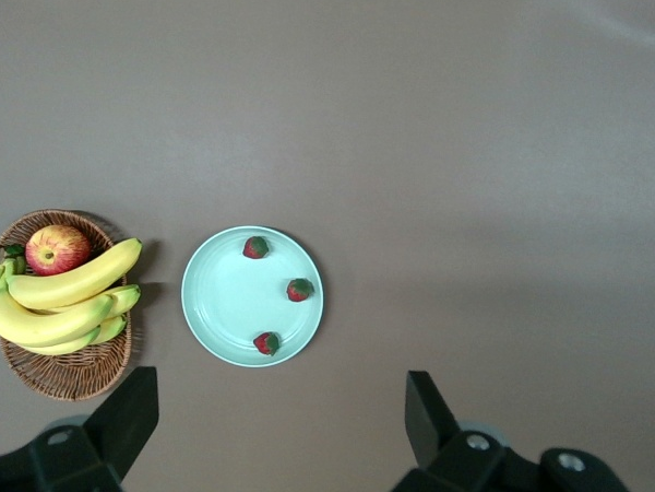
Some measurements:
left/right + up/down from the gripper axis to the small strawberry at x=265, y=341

5.0 centimeters to the left, 12.2 centimeters down

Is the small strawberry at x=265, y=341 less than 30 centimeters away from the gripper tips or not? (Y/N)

N

